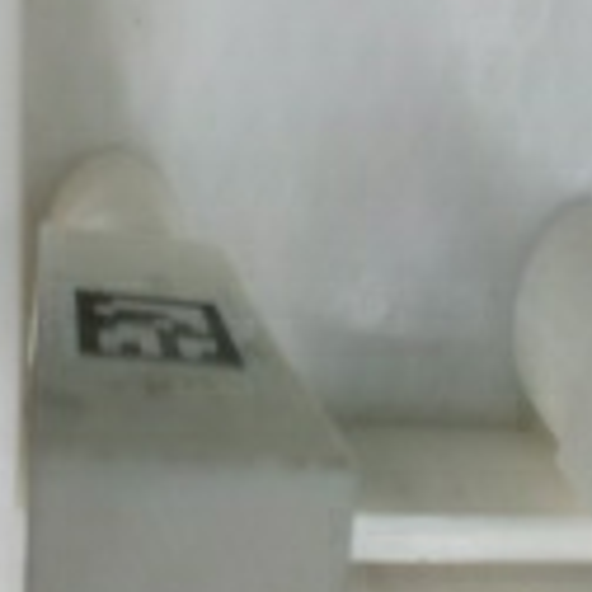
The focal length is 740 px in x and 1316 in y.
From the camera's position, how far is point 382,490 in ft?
0.562

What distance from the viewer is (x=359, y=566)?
16.8cm

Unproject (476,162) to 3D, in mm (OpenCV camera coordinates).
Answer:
(42, -17, 180)

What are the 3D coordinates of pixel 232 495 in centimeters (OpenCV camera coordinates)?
(-0.6, 1.0, 6.7)

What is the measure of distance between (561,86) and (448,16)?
31 mm

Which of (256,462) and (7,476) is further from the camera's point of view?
(7,476)

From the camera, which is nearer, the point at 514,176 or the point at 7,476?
the point at 7,476

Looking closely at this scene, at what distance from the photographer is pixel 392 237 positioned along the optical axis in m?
0.178

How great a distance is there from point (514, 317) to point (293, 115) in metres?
0.065

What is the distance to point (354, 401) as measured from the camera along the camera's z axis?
18.4cm

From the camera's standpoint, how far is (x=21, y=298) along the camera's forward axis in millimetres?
132

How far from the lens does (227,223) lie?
166 mm

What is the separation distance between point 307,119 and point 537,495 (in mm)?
74

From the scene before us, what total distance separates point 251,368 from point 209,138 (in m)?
0.079

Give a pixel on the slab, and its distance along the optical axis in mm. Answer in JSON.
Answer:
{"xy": [397, 68], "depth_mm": 170}

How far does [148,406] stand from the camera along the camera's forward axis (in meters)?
0.073

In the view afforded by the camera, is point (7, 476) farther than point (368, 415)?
No

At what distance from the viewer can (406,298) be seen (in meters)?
0.182
